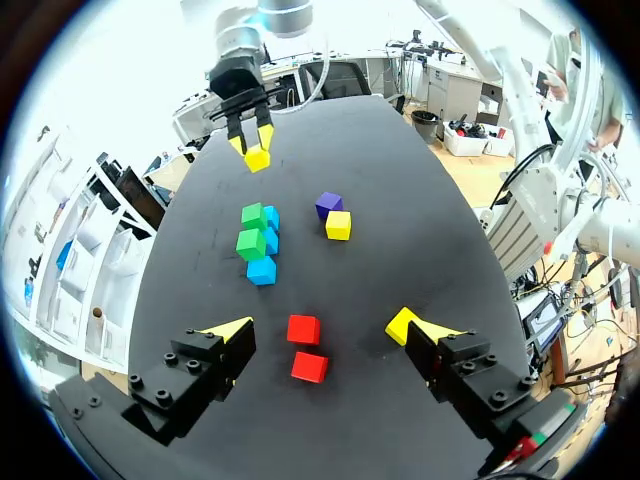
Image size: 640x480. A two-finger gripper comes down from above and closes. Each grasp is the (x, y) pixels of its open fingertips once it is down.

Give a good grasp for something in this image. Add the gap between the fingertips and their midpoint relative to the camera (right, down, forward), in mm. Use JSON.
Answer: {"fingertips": [[240, 230], [279, 256]], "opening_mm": 89, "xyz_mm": [-103, -2, 291]}

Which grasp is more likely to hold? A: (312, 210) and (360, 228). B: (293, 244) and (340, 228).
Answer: A

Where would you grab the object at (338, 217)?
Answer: [[309, 216], [360, 223]]

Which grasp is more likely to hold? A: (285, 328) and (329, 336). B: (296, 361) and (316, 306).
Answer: A

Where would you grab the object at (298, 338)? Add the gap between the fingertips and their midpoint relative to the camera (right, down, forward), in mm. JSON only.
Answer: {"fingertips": [[286, 330], [328, 334]], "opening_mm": 53, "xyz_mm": [-27, 105, 235]}

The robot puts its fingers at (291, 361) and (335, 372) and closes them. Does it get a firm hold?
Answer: Yes

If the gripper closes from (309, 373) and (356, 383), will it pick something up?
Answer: No

